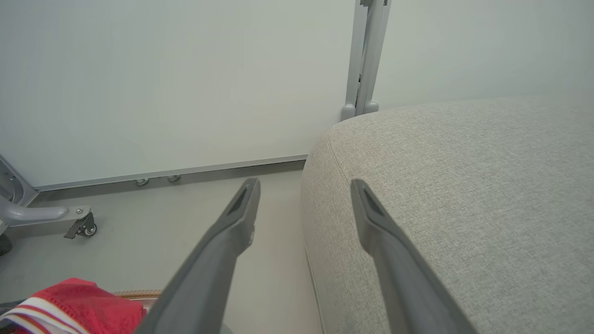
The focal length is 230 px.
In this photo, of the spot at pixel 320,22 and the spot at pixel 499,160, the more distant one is the spot at pixel 320,22.
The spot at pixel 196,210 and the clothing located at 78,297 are 0.433 m apart.
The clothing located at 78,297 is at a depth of 0.227 m.
